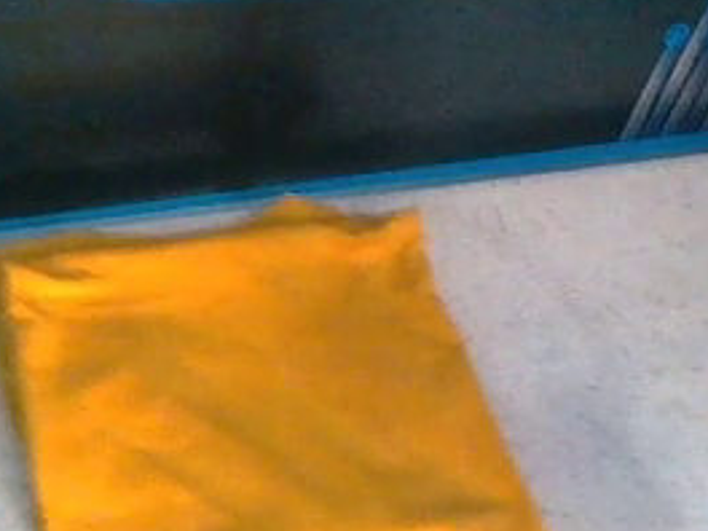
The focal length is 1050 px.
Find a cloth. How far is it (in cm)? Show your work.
Position in the image: (256, 419)
Edges: (32, 465), (471, 365)
Apparent size = √((471 - 32)² + (465 - 365)²) = 450 px
Real size ≈ 22.2 cm
Distance from the camera = focal length × real size / apparent size = 1050 × 22.2 / 450 = 51.8 cm
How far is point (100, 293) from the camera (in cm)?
52.4
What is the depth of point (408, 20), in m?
0.60
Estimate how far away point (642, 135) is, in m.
0.76
